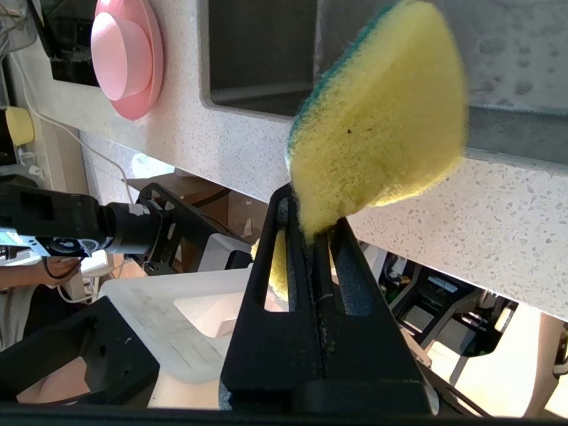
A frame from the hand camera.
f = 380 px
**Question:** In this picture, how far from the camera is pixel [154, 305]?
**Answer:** 32.4 cm

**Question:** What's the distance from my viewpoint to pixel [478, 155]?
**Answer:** 28.6 cm

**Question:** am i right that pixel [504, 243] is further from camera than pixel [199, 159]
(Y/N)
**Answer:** N

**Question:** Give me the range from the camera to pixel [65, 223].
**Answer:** 51.6 cm

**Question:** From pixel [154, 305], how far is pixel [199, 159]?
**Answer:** 25.9 cm

